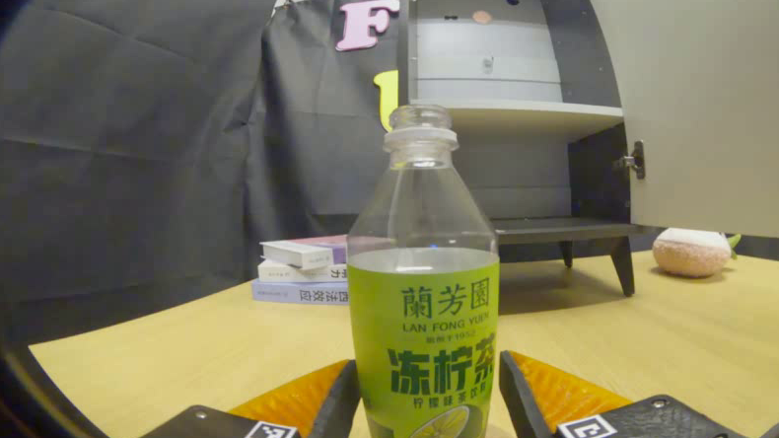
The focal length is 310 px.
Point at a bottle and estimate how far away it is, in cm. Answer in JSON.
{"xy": [424, 263], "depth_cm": 8.9}
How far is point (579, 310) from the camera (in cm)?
22.4
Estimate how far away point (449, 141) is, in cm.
10.7
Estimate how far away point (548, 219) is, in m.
0.32
